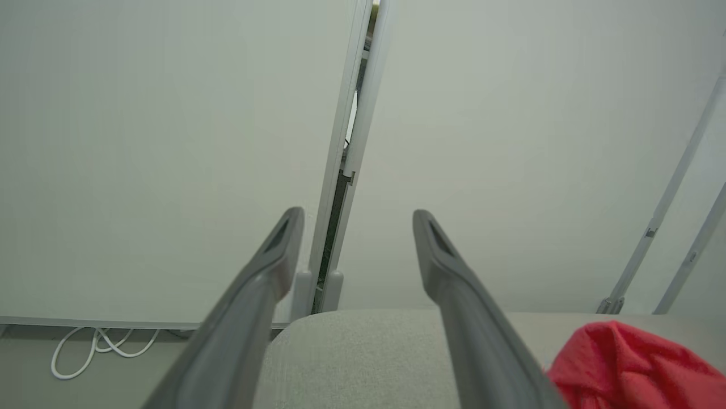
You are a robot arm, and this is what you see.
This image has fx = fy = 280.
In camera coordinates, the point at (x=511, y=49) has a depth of fifty-nine centimetres.
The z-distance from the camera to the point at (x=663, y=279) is eighty-six centimetres.
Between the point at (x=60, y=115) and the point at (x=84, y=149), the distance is six centimetres.
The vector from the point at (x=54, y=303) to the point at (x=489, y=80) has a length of one hundred six centimetres.
